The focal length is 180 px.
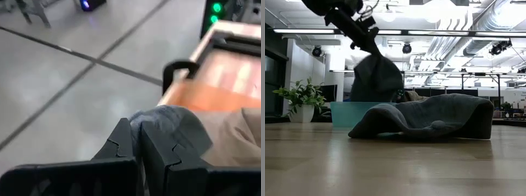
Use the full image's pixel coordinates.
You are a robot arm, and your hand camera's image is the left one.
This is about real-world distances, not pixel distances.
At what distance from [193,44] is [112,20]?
1420 mm

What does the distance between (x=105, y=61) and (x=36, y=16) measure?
7.445 feet

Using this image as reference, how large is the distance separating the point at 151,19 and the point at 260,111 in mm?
2695

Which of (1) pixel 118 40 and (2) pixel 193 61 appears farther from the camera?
(1) pixel 118 40

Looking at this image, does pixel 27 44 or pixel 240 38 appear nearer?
pixel 240 38

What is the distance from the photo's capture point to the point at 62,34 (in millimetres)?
2774

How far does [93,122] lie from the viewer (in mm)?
1523

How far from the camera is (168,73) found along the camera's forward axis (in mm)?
508

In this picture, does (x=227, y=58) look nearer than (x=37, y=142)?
Yes

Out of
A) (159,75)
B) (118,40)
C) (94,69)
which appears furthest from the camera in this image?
(118,40)

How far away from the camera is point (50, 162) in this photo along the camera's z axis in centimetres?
133.6

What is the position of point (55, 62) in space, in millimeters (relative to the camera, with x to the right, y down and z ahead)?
(-982, -463, 2279)

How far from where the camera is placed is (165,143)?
0.07 m

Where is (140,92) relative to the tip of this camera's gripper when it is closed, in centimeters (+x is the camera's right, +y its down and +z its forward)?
(8.1, -6.8, 157.3)

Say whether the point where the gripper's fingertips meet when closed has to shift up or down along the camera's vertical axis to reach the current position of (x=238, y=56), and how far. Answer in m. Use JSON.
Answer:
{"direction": "up", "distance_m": 0.145}

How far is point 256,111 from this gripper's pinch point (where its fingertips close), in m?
0.29

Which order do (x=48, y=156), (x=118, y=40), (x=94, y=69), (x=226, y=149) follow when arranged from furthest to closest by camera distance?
(x=118, y=40), (x=94, y=69), (x=48, y=156), (x=226, y=149)

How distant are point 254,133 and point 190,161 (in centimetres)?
31.0

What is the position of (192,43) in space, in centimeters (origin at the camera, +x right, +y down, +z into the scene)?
(74.4, -65.9, 213.2)

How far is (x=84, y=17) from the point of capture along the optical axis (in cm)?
307.1

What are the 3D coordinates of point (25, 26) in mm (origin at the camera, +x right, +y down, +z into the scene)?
(-1906, -1284, 3146)

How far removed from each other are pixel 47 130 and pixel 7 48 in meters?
1.96

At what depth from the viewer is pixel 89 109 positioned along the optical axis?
1.63 m

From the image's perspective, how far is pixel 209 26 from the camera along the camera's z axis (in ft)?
6.26

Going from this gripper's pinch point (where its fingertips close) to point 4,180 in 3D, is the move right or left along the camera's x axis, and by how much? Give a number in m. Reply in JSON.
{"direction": "left", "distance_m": 0.033}

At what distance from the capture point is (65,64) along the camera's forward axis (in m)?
2.22

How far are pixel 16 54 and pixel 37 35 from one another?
0.53m
